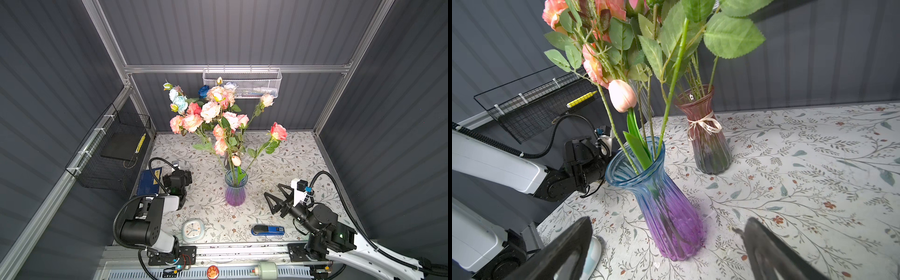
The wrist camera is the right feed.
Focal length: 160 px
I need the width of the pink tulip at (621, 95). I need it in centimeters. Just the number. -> 3.3
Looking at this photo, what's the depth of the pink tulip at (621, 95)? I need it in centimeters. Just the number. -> 21.2
